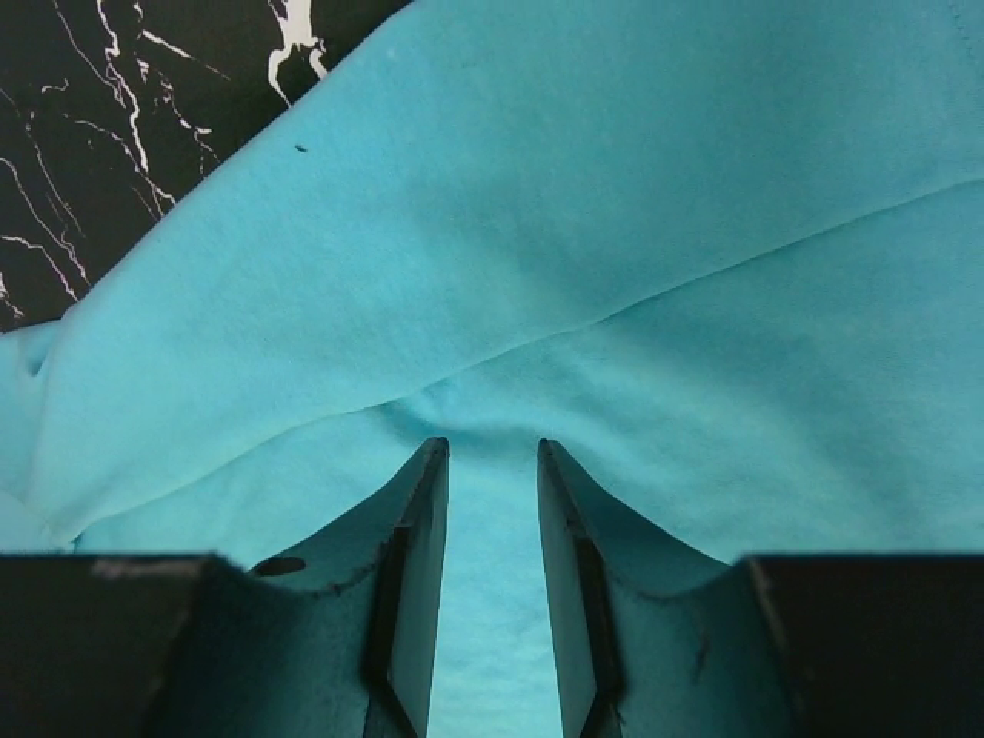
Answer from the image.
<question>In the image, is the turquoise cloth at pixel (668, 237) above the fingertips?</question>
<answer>Yes.</answer>
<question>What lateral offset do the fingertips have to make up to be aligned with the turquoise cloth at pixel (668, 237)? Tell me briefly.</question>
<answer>4.6 centimeters right.</answer>
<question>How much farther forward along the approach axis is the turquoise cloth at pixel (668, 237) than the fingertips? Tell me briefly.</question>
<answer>Roughly 4.7 centimeters.</answer>
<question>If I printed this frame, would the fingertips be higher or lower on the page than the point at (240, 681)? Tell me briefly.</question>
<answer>In the frame, the fingertips appear higher than the point at (240, 681).</answer>
